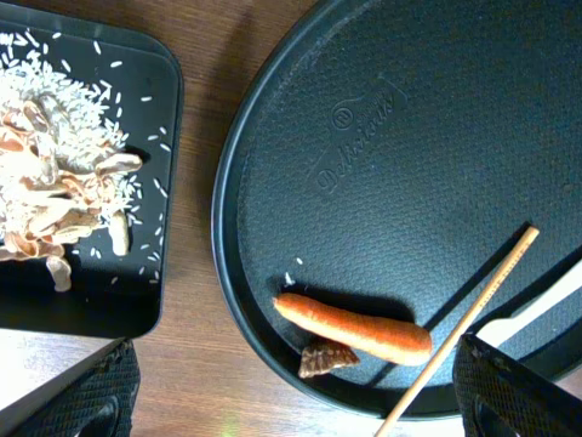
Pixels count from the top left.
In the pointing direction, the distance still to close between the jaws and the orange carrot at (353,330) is 16 centimetres.
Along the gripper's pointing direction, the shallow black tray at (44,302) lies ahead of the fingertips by 14 centimetres.
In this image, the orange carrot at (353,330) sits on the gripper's right.
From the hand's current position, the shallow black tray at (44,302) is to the left.
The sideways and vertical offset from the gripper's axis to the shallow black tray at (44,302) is 17 centimetres to the left and 9 centimetres down.
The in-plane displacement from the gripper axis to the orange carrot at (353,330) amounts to 4 centimetres to the right and 13 centimetres down.
